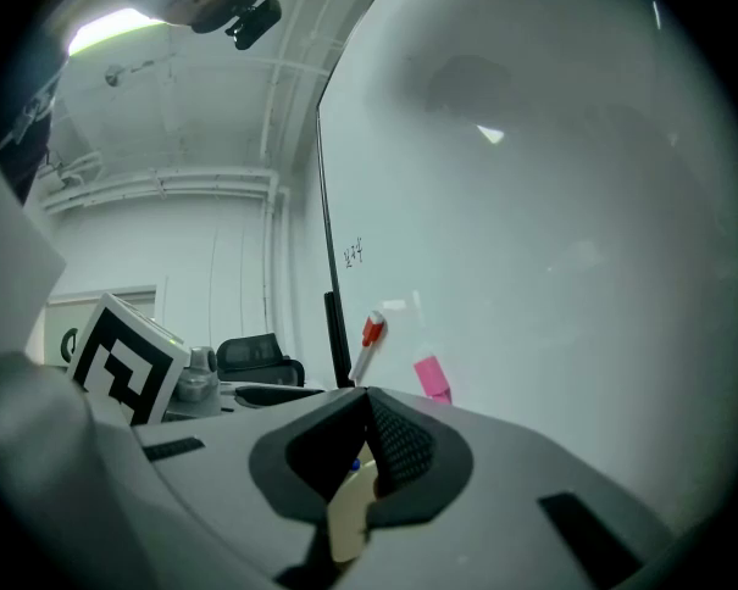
please estimate depth for the point at x=271, y=227

1.81 m

Give the depth of the point at x=286, y=231 relative to the camera.

1.87 m

What is the range offset of the point at x=206, y=306 behind the point at x=483, y=380?

1.29 m

How far is the point at x=301, y=228 from where the picture was taken?

2.01 m

ok so the point at x=200, y=224 and the point at x=475, y=210, which one is further away from the camera in this shot

the point at x=200, y=224

I want to know how far the point at x=475, y=210 is from the point at x=206, y=306.

2.03 m

